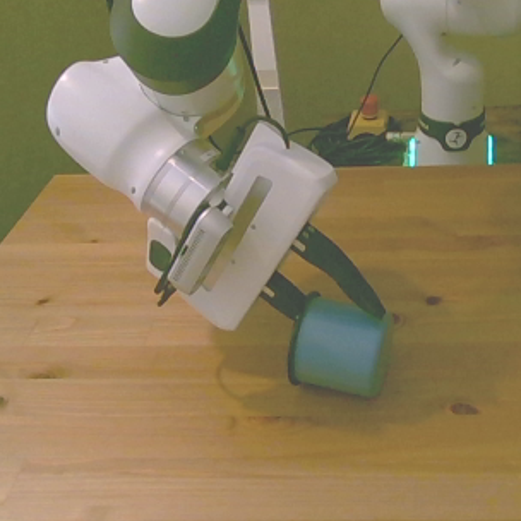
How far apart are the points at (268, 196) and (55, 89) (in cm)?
21.0
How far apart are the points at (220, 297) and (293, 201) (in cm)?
13.6
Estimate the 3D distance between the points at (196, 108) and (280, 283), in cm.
17.4
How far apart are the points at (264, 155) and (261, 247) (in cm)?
8.6
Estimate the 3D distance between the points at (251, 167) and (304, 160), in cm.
4.4
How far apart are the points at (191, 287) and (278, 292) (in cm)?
8.8
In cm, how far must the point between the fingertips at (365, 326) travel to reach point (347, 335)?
2.4
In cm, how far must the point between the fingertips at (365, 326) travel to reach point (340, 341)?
2.7
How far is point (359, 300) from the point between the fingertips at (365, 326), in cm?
3.5
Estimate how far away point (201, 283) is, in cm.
63.0
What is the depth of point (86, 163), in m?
0.586
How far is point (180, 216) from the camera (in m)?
0.569
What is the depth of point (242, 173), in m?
0.560
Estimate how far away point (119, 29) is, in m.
0.522
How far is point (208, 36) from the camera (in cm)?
51.5
